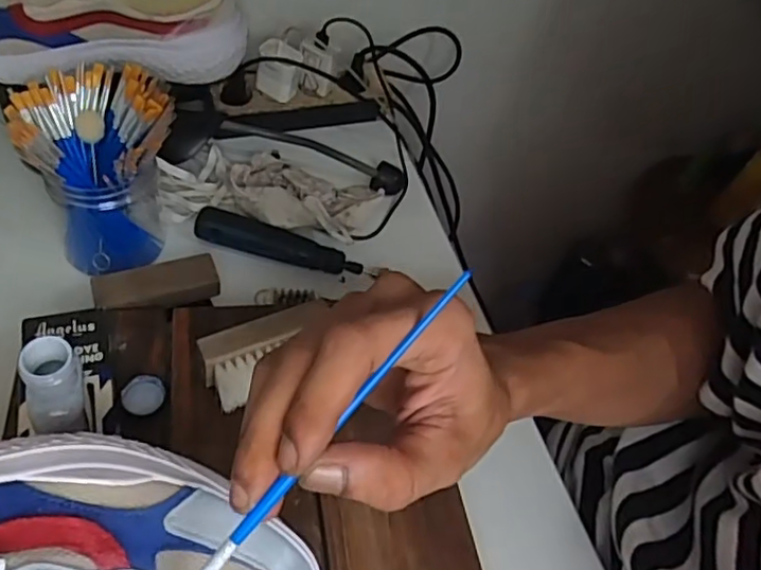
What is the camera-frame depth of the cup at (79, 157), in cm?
52.3
